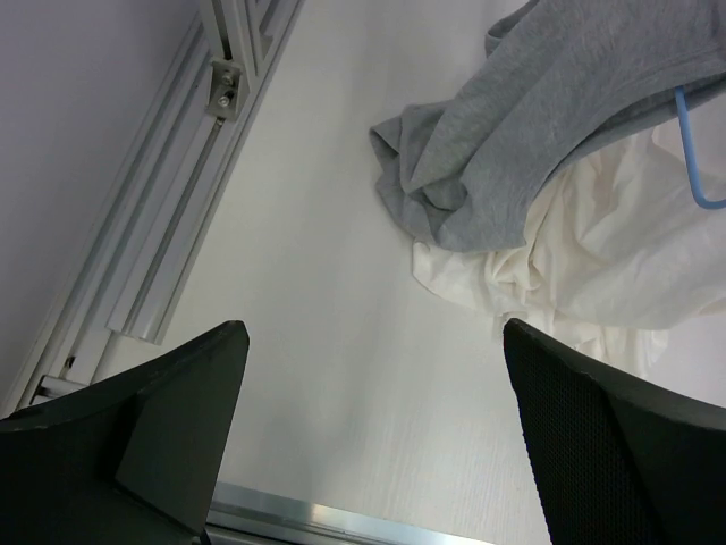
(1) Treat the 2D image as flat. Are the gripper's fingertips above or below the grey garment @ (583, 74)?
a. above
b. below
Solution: b.
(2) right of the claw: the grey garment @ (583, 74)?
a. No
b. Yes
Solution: b.
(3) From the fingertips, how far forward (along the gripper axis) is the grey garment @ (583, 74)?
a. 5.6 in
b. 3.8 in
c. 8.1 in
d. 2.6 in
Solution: c.
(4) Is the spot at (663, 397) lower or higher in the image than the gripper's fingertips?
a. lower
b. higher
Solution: a.
